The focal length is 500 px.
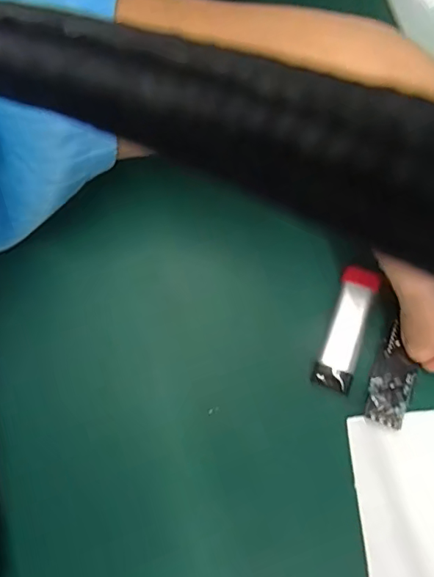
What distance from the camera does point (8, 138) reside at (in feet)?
0.619

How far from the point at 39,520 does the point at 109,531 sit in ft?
0.117

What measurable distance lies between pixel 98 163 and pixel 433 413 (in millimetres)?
176

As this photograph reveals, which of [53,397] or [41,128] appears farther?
[53,397]

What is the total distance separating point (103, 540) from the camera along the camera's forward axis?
0.264 m

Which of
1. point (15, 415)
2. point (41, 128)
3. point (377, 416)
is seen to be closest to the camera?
point (41, 128)

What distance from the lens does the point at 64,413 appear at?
0.267 metres

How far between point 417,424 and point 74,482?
0.569 ft

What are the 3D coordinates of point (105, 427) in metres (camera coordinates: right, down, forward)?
(-0.059, 0.074, 0.273)

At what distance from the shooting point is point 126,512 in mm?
269

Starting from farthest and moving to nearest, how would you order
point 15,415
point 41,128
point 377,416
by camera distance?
point 15,415 > point 377,416 > point 41,128

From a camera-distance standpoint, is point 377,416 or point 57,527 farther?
point 57,527

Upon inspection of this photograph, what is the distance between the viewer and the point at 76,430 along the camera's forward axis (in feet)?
0.883

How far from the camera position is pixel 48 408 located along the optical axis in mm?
265

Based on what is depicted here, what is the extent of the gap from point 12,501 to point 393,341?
0.663 ft

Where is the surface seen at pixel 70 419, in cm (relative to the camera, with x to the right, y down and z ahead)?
(-7.6, 6.8, 26.9)

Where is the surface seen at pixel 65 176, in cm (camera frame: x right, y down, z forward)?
(-6.0, -4.5, 20.1)

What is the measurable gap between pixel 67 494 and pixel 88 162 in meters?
0.171

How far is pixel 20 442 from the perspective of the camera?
0.261 metres

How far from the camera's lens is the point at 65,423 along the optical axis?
26.7 cm

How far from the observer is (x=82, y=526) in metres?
0.264

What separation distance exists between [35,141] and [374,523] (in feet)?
0.655

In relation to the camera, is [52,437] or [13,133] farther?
[52,437]
